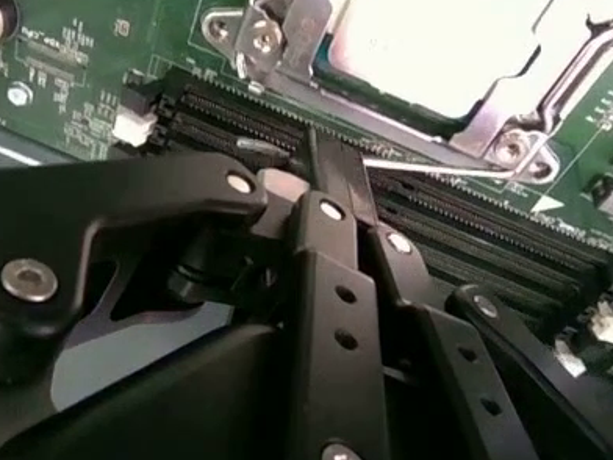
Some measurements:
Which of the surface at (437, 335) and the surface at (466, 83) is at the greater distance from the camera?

surface at (466, 83)

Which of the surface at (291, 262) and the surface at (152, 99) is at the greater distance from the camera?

surface at (152, 99)

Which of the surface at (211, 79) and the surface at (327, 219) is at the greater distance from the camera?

surface at (211, 79)

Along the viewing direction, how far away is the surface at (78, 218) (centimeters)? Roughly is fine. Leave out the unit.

9

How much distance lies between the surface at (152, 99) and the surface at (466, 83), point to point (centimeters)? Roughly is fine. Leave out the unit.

8

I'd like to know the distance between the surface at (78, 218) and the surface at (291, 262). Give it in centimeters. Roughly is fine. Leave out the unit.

4

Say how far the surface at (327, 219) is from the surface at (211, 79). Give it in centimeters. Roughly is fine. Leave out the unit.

7

